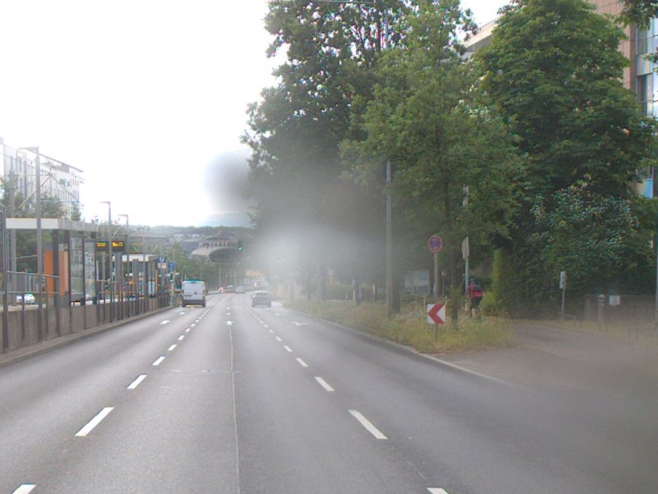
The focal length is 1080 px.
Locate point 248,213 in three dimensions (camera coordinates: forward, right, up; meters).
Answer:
(73.54, -5.47, 2.17)

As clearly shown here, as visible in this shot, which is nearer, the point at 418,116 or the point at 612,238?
the point at 418,116

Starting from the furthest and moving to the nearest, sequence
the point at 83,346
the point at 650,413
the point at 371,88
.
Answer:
the point at 371,88 → the point at 83,346 → the point at 650,413

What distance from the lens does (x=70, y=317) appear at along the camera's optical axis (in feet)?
115

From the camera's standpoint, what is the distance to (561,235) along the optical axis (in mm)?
43019

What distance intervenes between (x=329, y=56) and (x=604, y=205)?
12602mm

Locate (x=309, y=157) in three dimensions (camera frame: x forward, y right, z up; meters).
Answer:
(44.62, -0.82, 3.50)

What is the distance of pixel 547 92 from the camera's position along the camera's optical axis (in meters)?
43.0

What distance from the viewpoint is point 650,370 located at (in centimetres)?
2286

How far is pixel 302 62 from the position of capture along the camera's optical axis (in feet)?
124

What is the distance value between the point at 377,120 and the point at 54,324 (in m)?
11.1

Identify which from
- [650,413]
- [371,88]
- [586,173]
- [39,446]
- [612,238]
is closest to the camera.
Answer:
[39,446]

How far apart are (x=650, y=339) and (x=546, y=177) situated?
13320 millimetres

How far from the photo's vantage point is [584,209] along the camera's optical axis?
43662 millimetres

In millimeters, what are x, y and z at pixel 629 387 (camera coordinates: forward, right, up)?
(18759, 5105, -2292)

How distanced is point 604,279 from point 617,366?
19778 mm

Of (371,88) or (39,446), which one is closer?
(39,446)

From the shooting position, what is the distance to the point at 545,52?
4422 cm

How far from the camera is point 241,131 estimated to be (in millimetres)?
42528

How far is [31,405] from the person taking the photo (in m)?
14.4

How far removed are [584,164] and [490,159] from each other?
11.3m

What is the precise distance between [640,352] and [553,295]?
15757 mm

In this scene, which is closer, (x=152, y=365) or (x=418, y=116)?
(x=152, y=365)
